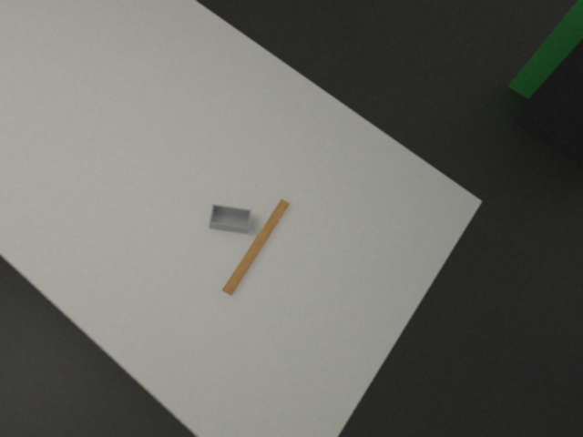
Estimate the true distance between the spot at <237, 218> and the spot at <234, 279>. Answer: around 0.162 m
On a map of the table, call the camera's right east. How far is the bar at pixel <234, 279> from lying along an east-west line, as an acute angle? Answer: around 63 deg
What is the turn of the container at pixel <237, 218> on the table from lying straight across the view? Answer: around 3 deg
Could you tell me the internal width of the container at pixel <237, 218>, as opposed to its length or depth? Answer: around 0.046 m
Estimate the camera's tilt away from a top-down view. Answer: around 34 deg
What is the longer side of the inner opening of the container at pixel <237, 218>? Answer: around 0.087 m
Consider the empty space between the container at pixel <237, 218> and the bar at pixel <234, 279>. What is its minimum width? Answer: around 0.022 m
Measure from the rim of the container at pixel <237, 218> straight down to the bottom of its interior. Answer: around 0.022 m
